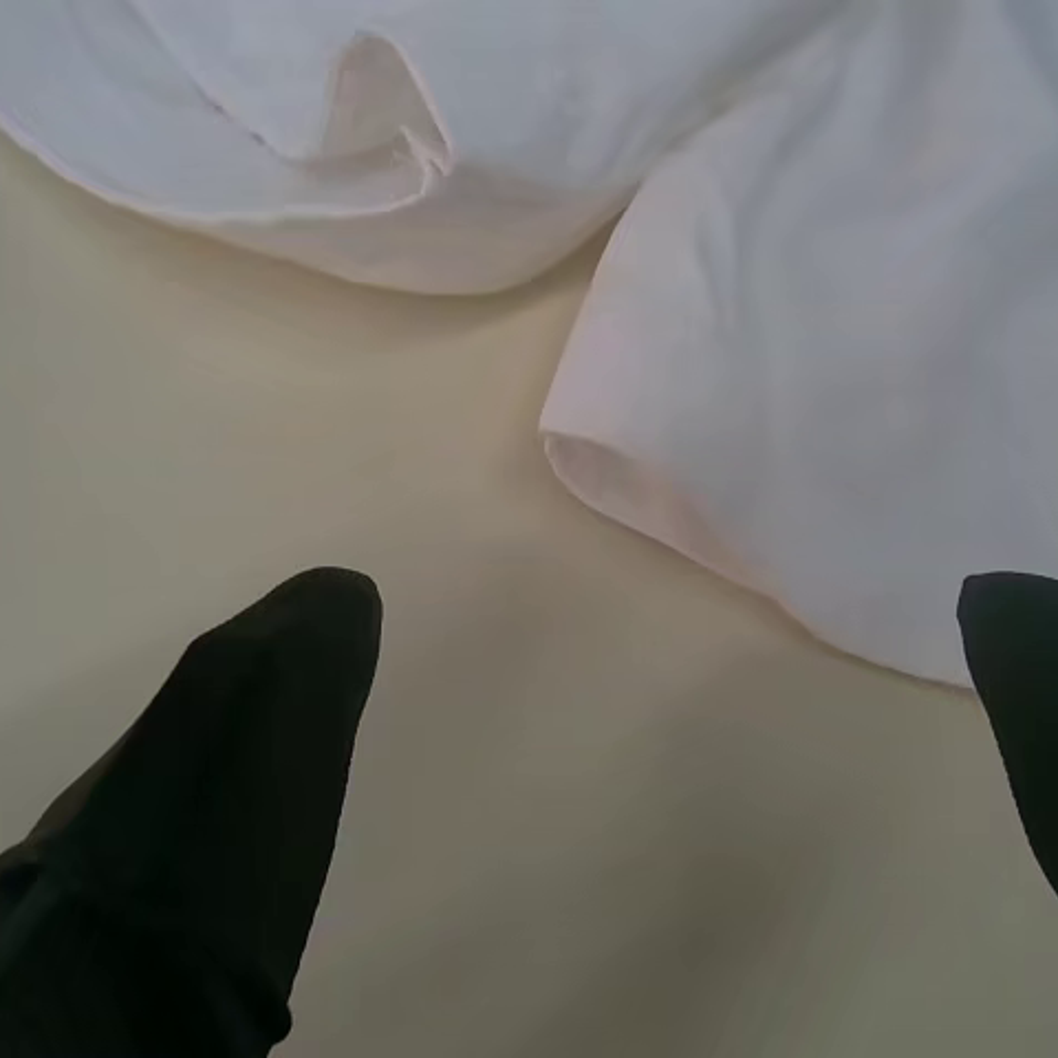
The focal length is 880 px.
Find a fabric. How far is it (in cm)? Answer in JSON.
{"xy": [144, 926], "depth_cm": 5.7}
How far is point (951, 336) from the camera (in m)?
0.170
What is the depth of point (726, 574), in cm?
14.8
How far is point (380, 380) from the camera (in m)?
0.148
